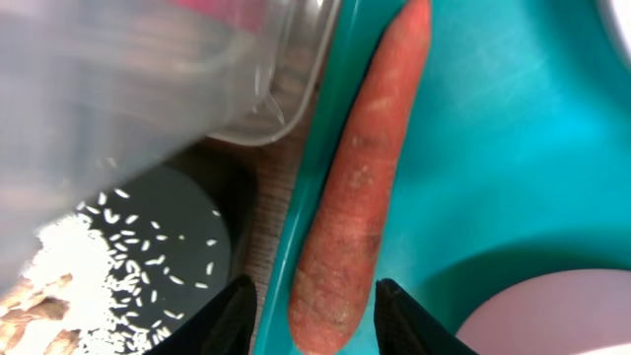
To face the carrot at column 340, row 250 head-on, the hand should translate 0.9 cm right and 0.4 cm up.
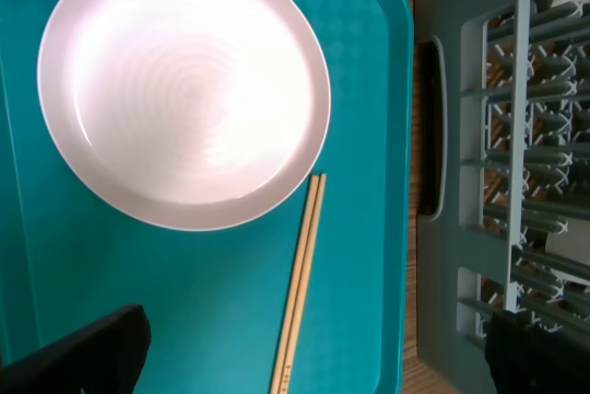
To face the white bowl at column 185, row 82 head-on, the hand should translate 9.4 cm left and 3.5 cm up.
